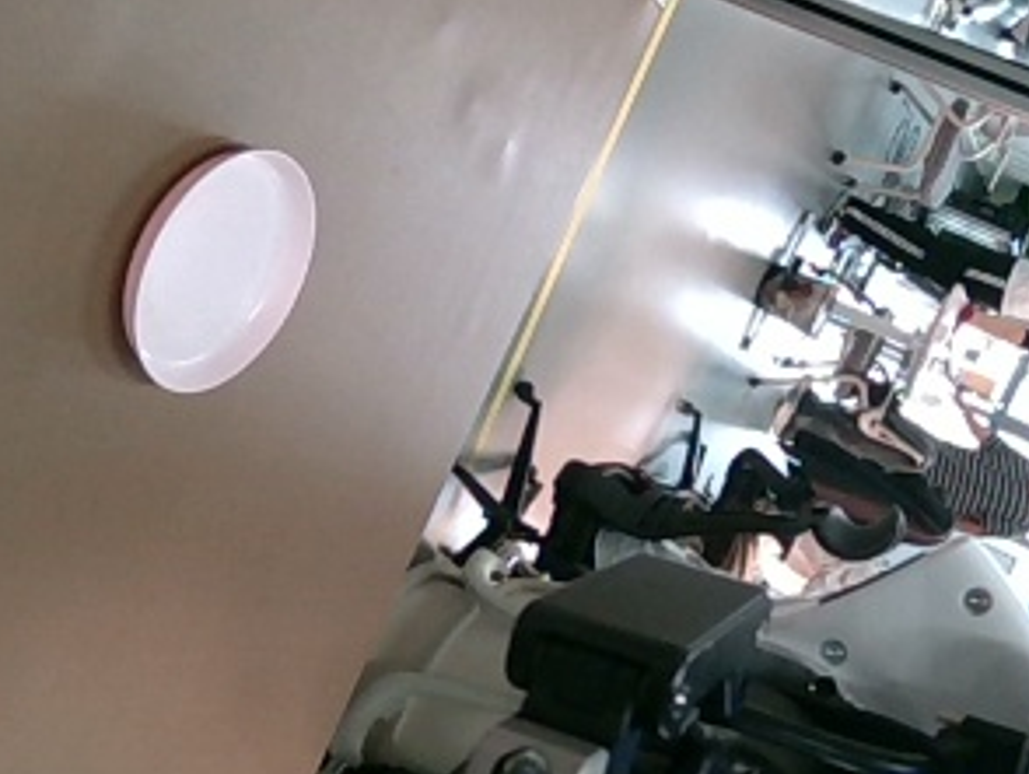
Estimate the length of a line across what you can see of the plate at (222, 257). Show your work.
Real span: about 18.0 cm
Edge pixels: (161, 382), (277, 150)
Apparent span = sqrt((277 - 161)^2 + (382 - 150)^2) = 259 px
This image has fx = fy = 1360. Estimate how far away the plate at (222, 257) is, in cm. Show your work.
Depth = focal length * real span / apparent span = 1360 * 18.0 / 259 = 94.5 cm
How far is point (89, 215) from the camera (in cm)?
81.9
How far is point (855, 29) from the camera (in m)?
1.367
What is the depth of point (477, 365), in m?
1.460
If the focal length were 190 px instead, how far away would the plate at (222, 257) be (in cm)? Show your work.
Depth = focal length * real span / apparent span = 190 * 18.0 / 259 = 13.2 cm
